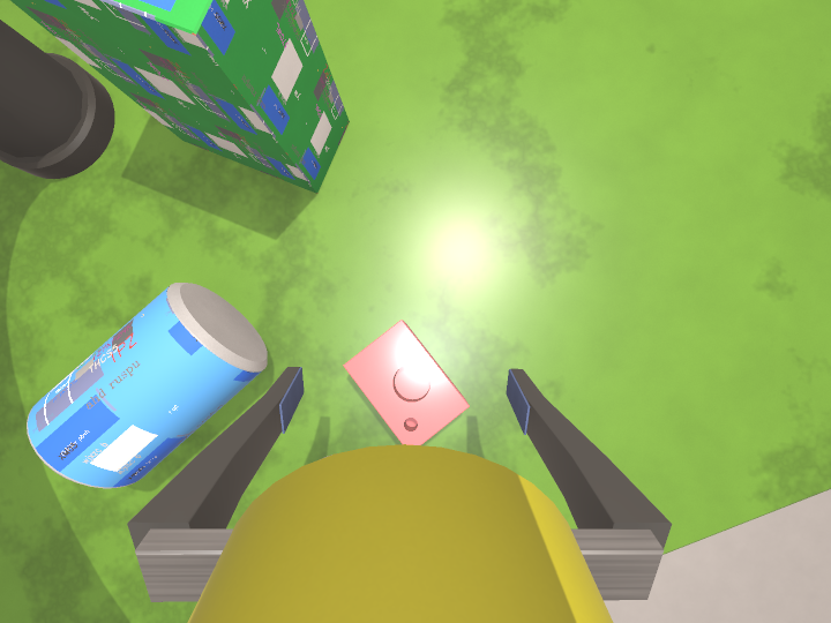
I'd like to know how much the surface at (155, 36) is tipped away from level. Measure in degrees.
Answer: 90
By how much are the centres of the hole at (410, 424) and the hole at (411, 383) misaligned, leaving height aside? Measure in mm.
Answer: 25
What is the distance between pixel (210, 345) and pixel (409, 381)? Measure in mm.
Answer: 116
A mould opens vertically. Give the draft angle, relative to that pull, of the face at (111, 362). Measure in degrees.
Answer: 72
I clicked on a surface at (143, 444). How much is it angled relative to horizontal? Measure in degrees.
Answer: 54
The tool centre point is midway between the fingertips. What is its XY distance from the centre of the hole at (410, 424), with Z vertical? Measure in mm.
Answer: 33
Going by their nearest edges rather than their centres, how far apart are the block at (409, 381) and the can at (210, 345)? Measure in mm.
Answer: 51
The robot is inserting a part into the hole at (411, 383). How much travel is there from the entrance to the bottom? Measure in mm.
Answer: 12
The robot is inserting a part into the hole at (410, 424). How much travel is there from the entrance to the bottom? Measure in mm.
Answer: 14
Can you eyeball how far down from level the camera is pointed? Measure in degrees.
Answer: 84
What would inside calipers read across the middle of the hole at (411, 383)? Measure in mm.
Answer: 23
